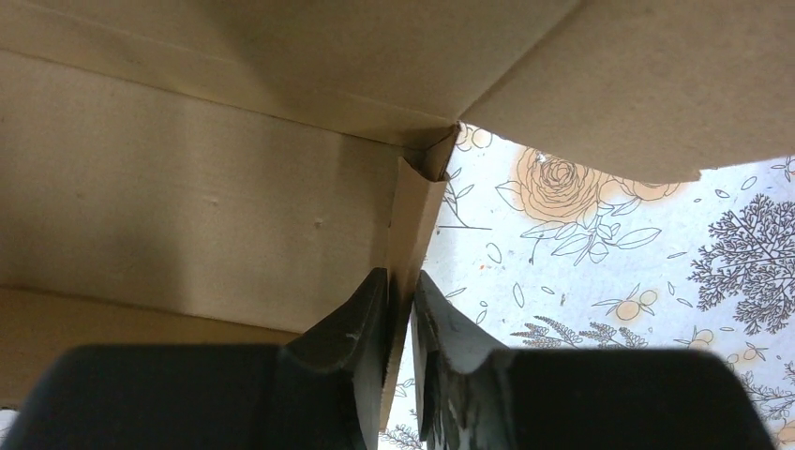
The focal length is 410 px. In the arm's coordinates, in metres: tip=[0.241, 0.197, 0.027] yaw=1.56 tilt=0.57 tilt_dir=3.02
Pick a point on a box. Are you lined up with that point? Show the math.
Box: pixel (214, 119)
Going straight down, the gripper lands at: (396, 261)
Offset right in the image ≈ -0.067 m
Offset up in the image ≈ 0.057 m
Image right, in the arm's axes = (cos(yaw), sin(yaw)) = (cos(1.56), sin(1.56)) = (0.011, 1.000)
Image up, in the arm's axes = (-sin(yaw), cos(yaw)) = (-1.000, 0.011)
Move = offset right × image right + offset up × image up = -0.067 × (0.011, 1.000) + 0.057 × (-1.000, 0.011) = (-0.058, -0.066) m
Target = tip + move = (0.241, 0.197) + (-0.058, -0.066) = (0.183, 0.131) m
Length of the move = √((-0.058)² + (-0.066)²) = 0.088 m
Lined up (within 0.02 m)? 0.088 ≥ 0.02, so no
